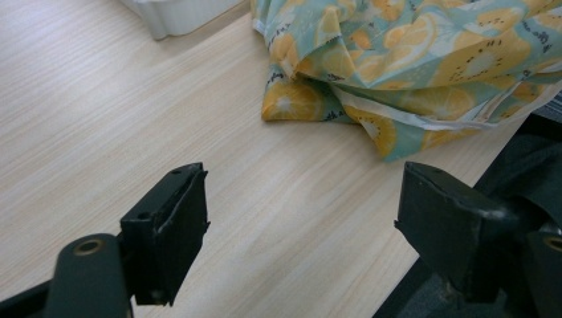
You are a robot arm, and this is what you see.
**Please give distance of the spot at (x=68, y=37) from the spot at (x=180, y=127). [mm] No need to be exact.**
163 mm

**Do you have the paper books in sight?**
no

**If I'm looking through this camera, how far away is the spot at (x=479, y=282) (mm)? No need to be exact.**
67 mm

